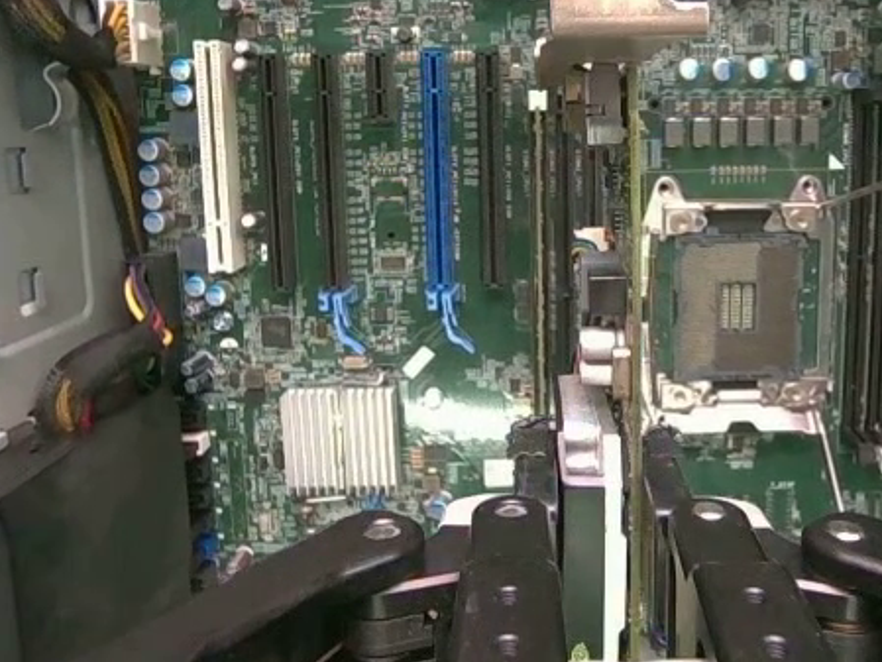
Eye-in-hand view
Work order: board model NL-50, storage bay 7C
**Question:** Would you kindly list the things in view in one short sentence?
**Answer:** There is a motherboard with slots, capacitors, a finned heatsink and a CPU socket, plus bundled cables and a black gripper holding a card.

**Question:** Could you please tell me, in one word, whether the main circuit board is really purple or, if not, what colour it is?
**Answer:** Green

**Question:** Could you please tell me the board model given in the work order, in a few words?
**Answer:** Model NL-50

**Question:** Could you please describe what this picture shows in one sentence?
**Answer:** A black gripper holds a thin card, seen edge-on, above a computer motherboard with expansion slots, a metal heatsink and a processor socket.

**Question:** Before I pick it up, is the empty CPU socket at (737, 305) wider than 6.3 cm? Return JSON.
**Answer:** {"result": false}

